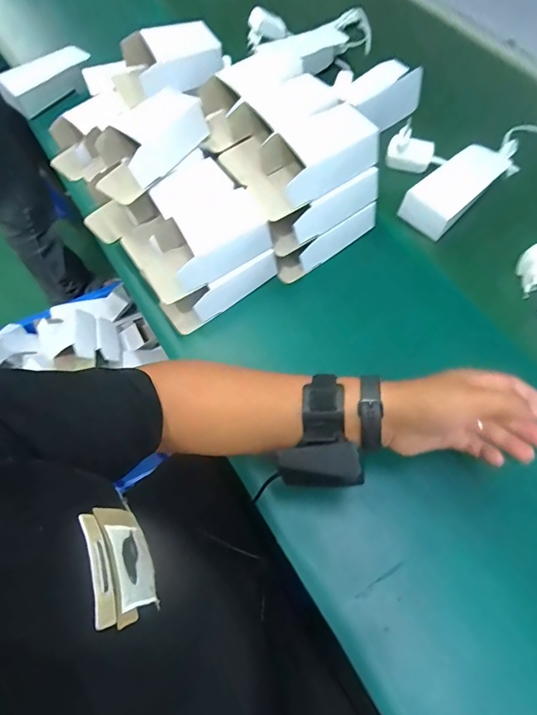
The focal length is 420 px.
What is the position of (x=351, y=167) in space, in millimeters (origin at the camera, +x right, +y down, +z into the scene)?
(92, -210, 464)

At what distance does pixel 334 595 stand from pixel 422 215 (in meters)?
0.449

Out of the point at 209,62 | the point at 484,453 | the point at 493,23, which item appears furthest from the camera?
the point at 493,23

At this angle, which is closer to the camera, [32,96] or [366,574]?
[366,574]

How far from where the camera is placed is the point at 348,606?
38.0cm

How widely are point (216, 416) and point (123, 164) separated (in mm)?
341

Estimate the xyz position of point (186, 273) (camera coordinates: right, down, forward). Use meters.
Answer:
(-0.090, -0.093, 0.462)

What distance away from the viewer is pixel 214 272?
0.479 m

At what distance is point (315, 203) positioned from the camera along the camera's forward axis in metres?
0.477

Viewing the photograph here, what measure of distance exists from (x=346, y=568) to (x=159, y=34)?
0.696 metres

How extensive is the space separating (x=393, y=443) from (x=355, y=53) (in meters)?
0.764

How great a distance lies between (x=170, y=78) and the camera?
0.557 metres

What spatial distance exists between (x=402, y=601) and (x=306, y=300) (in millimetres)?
414

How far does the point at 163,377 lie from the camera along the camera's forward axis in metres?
0.373

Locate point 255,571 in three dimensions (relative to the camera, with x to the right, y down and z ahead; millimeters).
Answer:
(-16, 256, 501)

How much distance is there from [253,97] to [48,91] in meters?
0.423

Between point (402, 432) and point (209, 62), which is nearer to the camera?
point (402, 432)

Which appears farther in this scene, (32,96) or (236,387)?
(32,96)

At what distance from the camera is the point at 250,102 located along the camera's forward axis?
508 mm

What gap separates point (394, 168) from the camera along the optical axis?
1.996ft

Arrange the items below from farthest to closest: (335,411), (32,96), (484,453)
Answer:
1. (32,96)
2. (484,453)
3. (335,411)

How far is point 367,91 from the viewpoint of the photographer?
0.602 m

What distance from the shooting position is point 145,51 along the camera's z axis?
581 mm
